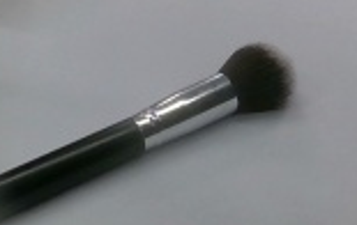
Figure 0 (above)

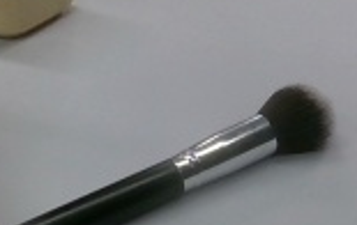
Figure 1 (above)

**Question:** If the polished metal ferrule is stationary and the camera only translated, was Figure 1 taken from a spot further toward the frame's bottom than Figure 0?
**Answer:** No.

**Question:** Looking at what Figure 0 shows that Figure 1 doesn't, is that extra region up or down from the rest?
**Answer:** Down.

